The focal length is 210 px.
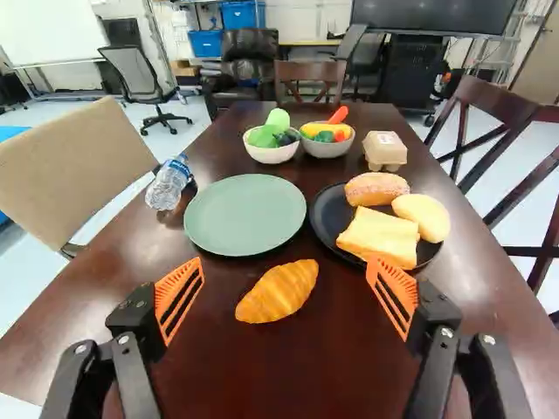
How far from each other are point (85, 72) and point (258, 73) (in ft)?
11.480

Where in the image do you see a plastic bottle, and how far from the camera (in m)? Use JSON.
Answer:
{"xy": [168, 182], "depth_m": 0.454}

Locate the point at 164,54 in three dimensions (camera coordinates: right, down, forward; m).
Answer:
(-1.839, -2.458, 3.103)

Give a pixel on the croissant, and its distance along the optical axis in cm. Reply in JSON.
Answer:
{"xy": [278, 291], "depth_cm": 28.3}

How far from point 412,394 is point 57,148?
33.95 inches

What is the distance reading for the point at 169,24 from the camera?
2.735 metres

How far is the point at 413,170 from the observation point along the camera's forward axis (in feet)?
1.848

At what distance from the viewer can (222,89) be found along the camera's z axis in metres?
2.445

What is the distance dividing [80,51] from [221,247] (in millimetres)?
4861

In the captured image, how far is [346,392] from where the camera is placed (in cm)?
23.6

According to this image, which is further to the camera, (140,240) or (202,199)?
(202,199)

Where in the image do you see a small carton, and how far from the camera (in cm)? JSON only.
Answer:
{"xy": [384, 151], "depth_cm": 53.4}

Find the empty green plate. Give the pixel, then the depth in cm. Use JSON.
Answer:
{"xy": [245, 216], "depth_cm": 44.8}

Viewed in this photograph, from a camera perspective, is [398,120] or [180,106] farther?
[180,106]

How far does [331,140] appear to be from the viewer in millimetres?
581

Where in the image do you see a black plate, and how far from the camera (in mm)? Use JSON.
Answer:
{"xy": [329, 229], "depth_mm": 411}

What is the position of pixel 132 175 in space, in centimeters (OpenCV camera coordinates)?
(-57.6, -15.8, 77.6)

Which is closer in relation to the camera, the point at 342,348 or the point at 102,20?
the point at 342,348

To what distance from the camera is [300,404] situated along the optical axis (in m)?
0.229

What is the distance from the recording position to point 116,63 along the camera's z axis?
1981mm

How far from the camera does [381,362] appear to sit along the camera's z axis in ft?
0.841

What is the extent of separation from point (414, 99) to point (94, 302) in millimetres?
3526
